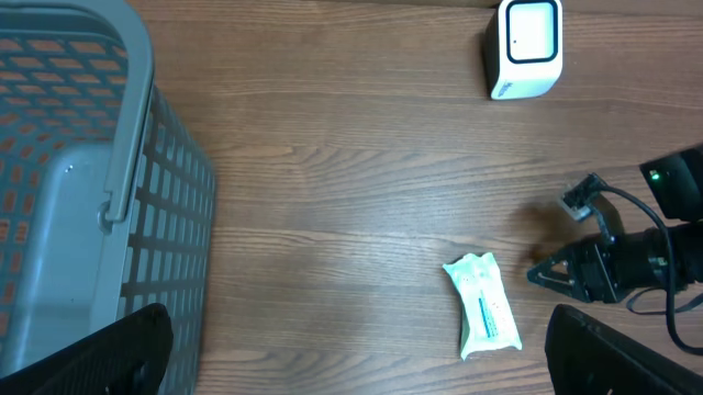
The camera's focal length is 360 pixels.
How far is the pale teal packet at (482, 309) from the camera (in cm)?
45.6
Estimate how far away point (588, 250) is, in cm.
37.6
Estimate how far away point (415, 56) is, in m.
0.558
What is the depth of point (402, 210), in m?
0.508
